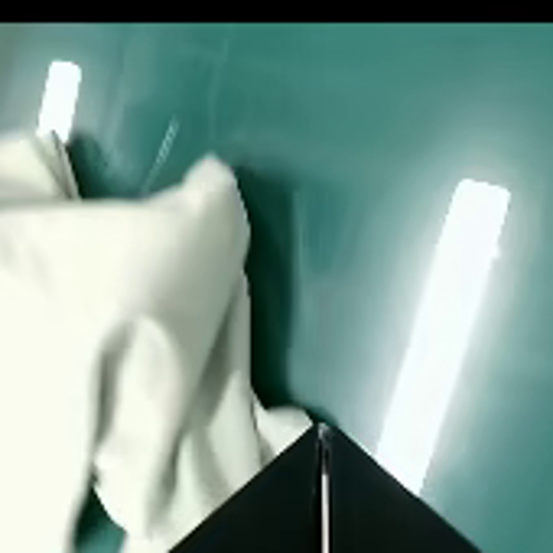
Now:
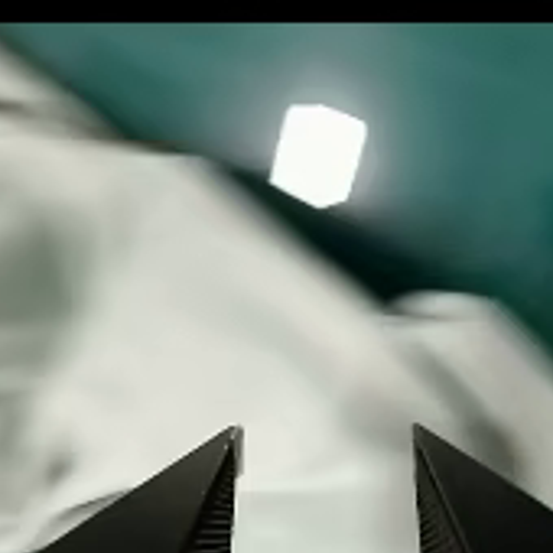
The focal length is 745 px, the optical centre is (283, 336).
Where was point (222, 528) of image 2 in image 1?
on the gripper
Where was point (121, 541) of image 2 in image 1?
on the gripper
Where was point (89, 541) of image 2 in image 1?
on the gripper
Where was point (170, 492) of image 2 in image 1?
on the gripper
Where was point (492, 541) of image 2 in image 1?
on the gripper
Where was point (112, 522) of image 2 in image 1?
on the gripper
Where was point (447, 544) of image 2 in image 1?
on the gripper
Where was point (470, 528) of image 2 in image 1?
on the gripper
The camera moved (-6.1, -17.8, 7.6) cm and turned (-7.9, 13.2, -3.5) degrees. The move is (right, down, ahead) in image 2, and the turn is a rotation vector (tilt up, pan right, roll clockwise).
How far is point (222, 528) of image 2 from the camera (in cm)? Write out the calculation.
In image 1: it moves with the camera, so can't triangulate
Depth by eye ≈ 15.1 cm
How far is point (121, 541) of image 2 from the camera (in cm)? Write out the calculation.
In image 1: it moves with the camera, so can't triangulate
Depth by eye ≈ 11.0 cm
